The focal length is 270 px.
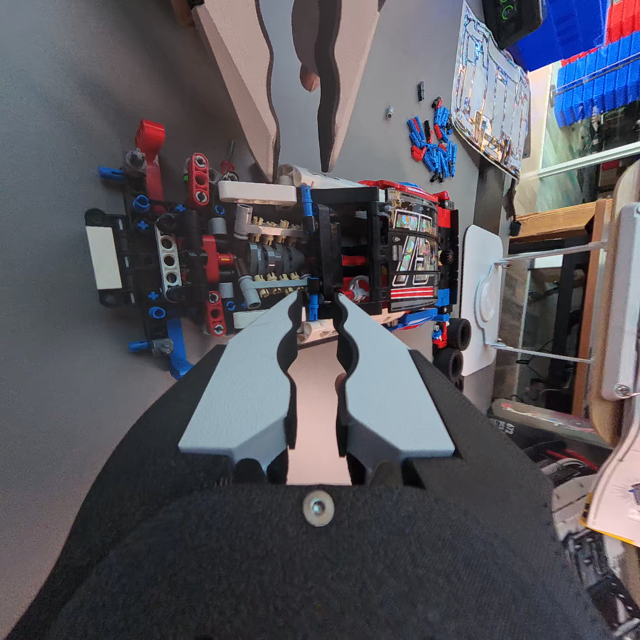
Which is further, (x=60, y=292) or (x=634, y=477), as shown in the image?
(x=634, y=477)

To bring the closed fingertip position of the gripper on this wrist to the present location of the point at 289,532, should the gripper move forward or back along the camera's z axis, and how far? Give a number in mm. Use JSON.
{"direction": "back", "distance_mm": 106}

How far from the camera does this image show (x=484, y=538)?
4.6 cm

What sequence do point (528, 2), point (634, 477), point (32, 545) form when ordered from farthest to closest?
point (528, 2)
point (634, 477)
point (32, 545)

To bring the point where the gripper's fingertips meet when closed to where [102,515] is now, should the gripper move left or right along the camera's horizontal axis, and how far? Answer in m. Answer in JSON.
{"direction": "left", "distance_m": 0.042}

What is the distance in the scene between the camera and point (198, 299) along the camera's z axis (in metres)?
0.124

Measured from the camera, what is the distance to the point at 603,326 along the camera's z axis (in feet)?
1.003

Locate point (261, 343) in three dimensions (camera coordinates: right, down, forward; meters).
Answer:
(-0.021, 0.008, 0.096)

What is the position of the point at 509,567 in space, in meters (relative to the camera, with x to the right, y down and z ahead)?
(0.030, 0.039, 0.043)

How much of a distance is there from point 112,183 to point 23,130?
3.1 cm

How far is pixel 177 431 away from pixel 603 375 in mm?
423

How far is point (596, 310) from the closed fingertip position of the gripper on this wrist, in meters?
1.686

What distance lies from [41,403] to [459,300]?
1.397 feet

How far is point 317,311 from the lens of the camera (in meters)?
0.152

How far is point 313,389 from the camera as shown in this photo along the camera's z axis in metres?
0.218

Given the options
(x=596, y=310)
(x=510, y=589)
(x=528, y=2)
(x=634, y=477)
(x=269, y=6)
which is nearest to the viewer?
(x=510, y=589)

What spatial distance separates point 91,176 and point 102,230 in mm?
41

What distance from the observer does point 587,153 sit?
4556mm

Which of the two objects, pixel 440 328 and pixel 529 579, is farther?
pixel 440 328

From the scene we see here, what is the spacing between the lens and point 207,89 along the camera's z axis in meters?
0.151

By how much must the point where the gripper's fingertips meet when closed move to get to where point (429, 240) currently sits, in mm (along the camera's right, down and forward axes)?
(76, -41, 35)

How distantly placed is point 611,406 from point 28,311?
49.5 cm

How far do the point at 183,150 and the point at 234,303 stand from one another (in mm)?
88

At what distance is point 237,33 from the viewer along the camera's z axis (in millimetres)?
100

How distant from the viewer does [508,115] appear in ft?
1.298

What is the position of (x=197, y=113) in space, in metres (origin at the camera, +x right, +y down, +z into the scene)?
(-0.068, -0.114, 0.148)

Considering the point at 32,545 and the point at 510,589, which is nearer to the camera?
the point at 510,589
